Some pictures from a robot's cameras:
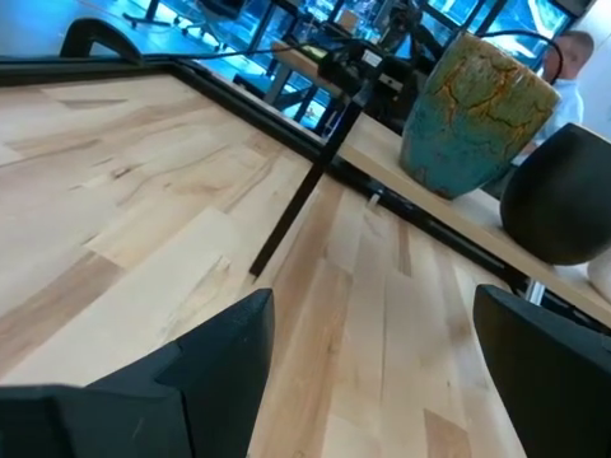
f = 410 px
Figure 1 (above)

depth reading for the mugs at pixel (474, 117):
305 mm.
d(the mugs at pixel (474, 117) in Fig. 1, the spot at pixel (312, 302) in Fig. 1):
218 mm.
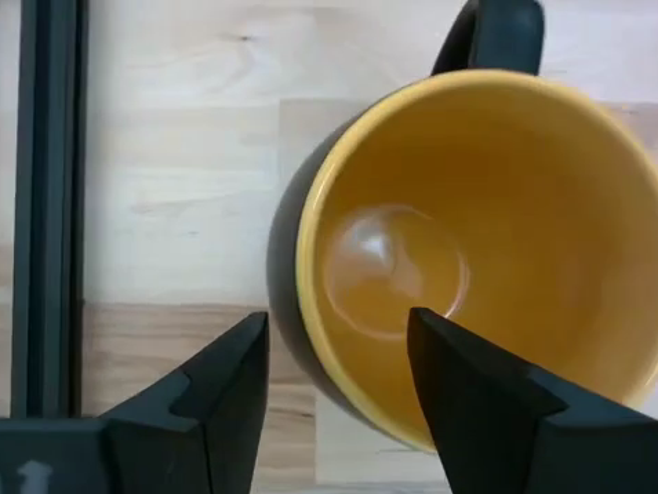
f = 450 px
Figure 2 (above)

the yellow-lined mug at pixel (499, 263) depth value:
157 mm.
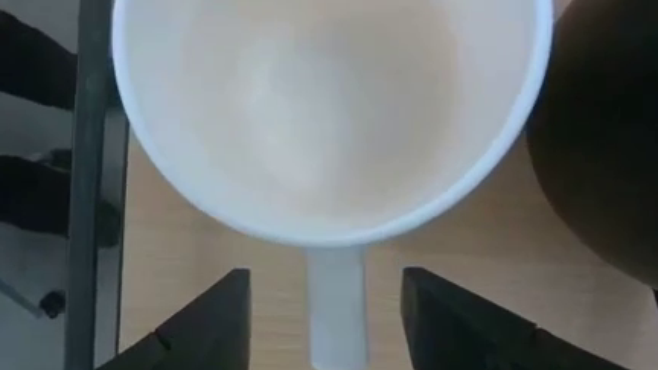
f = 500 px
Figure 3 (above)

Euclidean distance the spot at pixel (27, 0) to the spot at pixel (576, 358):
1426 mm.
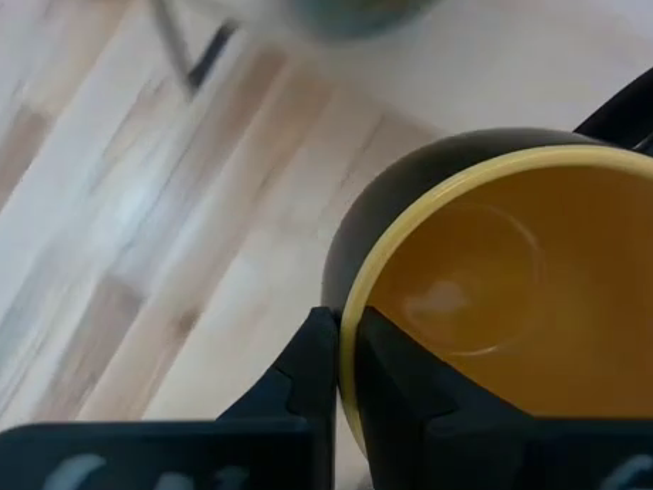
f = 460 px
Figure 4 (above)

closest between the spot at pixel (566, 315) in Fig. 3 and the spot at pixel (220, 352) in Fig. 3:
The spot at pixel (220, 352) in Fig. 3.
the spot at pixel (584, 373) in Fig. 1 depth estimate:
62 mm.
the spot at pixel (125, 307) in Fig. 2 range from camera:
200 mm.
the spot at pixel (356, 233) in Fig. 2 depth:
178 mm.
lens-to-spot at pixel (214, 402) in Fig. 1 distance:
69 mm.
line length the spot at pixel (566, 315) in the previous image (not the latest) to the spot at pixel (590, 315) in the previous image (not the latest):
9 mm.
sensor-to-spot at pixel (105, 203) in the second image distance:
202 mm.
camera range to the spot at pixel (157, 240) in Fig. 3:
203 mm.
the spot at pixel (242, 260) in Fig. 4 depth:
370 mm.
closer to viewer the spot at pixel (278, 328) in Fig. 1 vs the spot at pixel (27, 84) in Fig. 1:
The spot at pixel (278, 328) in Fig. 1.
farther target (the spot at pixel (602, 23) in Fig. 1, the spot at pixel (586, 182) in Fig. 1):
The spot at pixel (602, 23) in Fig. 1.
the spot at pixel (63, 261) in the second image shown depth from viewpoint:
185 mm.
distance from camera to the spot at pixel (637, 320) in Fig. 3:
193 mm.
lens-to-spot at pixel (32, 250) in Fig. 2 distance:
184 mm.
